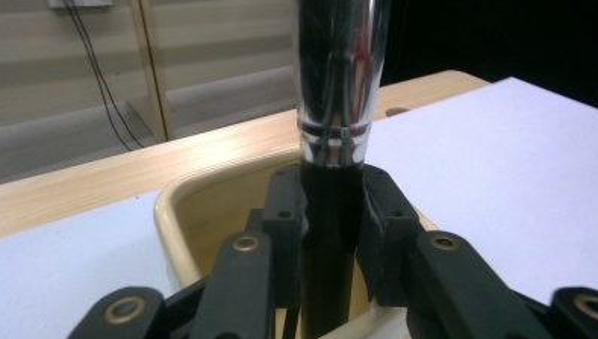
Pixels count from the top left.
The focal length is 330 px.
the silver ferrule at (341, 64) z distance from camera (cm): 6.9
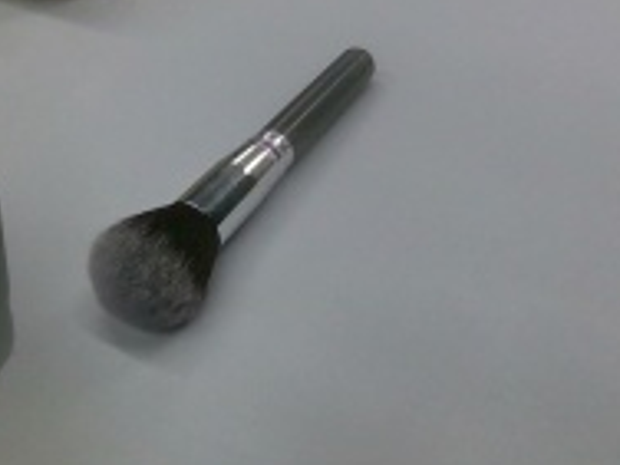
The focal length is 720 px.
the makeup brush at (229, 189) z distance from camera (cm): 23.2
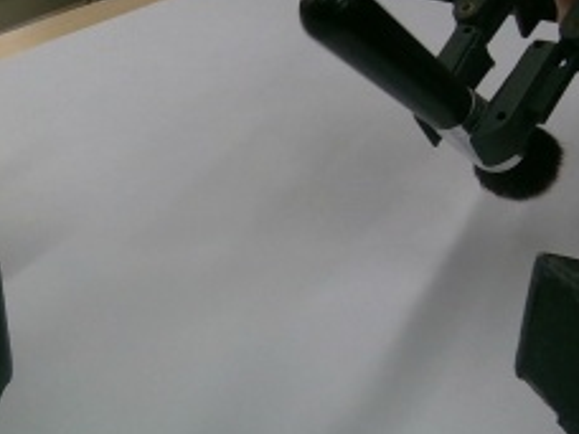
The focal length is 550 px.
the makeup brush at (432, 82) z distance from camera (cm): 17.4
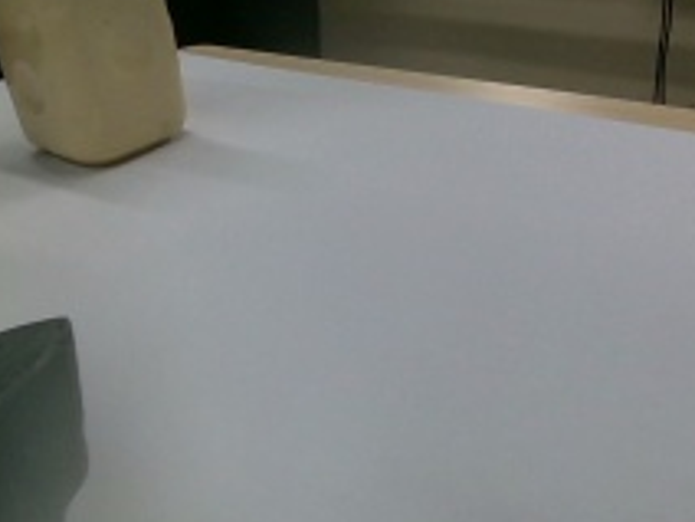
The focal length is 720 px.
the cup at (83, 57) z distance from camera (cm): 38.6
